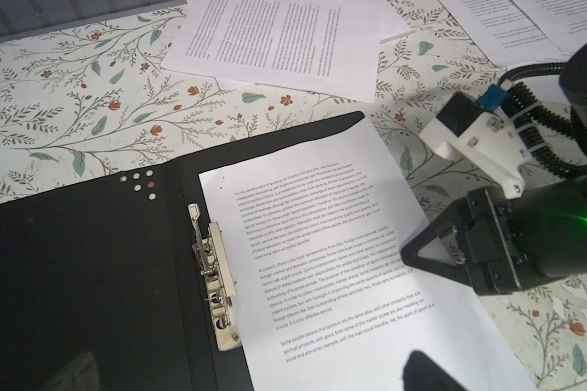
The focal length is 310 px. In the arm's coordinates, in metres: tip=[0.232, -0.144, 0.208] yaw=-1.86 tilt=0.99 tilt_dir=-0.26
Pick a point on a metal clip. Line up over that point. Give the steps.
Metal clip: pixel (210, 253)
Going straight down, the gripper lands at: (257, 380)
Gap right in the picture ≈ -0.044 m
Gap up in the picture ≈ 0.104 m
Picture right, in the arm's axes = (cos(yaw), sin(yaw)) = (cos(-1.86), sin(-1.86)) = (-0.285, -0.958)
Picture up, in the arm's axes = (-sin(yaw), cos(yaw)) = (0.958, -0.285)
Move = gap right · picture right + gap up · picture up = -0.044 · (-0.285, -0.958) + 0.104 · (0.958, -0.285) = (0.112, 0.013) m
New position = tip + move = (0.232, -0.144) + (0.112, 0.013) = (0.344, -0.131) m
Distance to move = √(0.112² + 0.013²) = 0.113 m
Lined up to begin with (within 0.02 m)? 0.113 ≥ 0.02, so no
